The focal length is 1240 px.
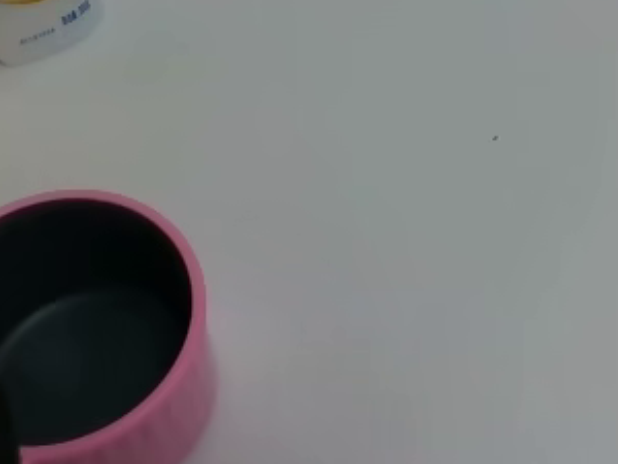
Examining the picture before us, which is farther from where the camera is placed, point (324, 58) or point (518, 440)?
point (324, 58)

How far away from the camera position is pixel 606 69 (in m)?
0.479

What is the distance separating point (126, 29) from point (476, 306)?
0.189m

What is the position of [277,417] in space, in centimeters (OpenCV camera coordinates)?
(-1.0, 5.9, 40.1)

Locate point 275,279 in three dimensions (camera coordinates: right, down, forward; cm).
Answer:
(-1.2, 1.6, 43.1)

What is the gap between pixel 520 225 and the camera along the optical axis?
438mm

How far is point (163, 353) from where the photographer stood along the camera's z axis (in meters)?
0.409

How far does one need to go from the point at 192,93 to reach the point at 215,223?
0.064 meters

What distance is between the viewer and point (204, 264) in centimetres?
43.6

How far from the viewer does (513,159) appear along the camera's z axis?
0.456 meters

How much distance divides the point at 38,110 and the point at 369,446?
19.0 centimetres

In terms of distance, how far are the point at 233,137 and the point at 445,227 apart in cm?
8.9

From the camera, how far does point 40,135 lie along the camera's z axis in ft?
1.555

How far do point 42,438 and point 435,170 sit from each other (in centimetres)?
16.7

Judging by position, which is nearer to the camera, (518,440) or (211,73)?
(518,440)

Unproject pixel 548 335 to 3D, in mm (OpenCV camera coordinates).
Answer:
(80, 34, 412)

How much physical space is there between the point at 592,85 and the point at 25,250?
0.728 ft

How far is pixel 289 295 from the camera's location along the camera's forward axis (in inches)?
16.79

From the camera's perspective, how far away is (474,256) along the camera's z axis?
16.99 inches

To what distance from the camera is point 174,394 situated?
357mm
